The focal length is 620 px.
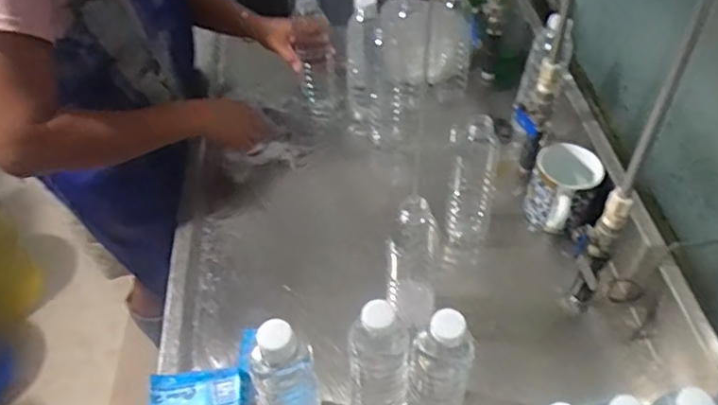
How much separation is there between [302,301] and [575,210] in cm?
39.0

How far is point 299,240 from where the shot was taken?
919 mm

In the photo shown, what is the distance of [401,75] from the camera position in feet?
3.20

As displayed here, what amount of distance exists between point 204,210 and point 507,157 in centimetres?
49.5

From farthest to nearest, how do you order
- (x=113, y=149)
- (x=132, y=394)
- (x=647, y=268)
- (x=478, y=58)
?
(x=132, y=394) > (x=478, y=58) > (x=113, y=149) > (x=647, y=268)

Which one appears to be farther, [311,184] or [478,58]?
[478,58]

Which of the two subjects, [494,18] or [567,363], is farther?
[494,18]

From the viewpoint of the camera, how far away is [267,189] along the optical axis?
0.97 meters

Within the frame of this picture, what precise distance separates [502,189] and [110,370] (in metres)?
1.22

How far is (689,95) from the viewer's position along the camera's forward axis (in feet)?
2.51

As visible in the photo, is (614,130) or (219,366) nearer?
(219,366)

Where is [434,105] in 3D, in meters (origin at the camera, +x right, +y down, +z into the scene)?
(0.132, -0.170, 1.086)

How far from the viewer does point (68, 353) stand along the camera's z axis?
5.732 ft

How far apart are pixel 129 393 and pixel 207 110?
1.05 metres

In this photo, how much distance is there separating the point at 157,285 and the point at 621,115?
2.962ft

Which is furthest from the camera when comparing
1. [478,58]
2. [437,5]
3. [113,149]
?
[478,58]

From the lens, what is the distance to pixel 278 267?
2.866 ft

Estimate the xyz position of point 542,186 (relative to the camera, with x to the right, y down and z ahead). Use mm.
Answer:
(252, -21, 838)

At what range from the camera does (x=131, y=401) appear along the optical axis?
5.456 ft

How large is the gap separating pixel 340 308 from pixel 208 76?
0.54 meters

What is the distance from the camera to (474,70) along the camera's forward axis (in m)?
1.10

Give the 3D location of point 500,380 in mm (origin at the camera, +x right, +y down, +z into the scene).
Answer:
(172, 217, 751)

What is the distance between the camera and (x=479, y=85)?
113.0 centimetres
